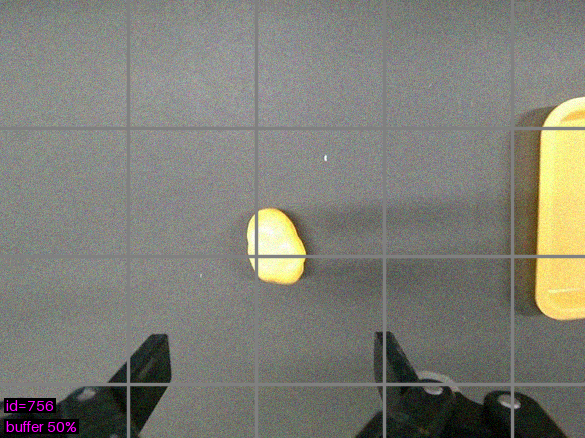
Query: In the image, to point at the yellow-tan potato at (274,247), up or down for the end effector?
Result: up
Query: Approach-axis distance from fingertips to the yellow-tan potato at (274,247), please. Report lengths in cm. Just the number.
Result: 24.3
